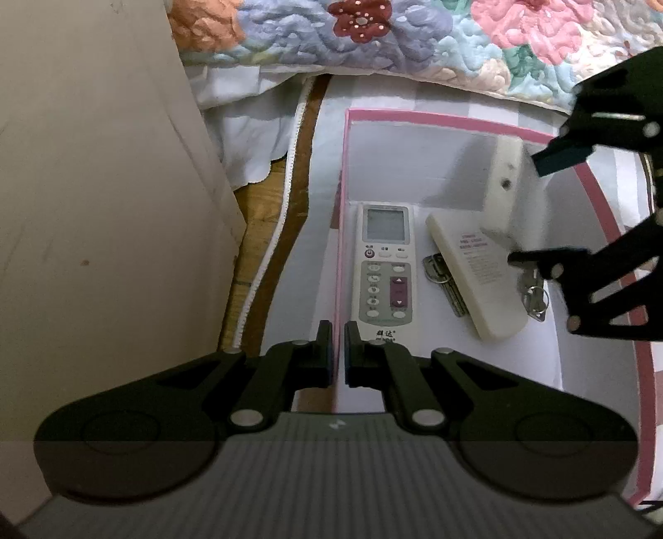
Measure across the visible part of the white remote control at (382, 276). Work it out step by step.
True size: about 5.0 cm
Opposite edges: (353, 276), (416, 276)
Size in pixels = 416 - 353 = 63 px
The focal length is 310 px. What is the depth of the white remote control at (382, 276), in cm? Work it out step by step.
Distance = focal length * true size / size in pixels = 310 * 5.0 / 63 = 24.6 cm
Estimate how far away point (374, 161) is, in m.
0.25
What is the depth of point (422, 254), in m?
0.26
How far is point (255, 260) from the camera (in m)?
0.27
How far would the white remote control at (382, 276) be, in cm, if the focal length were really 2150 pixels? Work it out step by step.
Distance = focal length * true size / size in pixels = 2150 * 5.0 / 63 = 170.6 cm
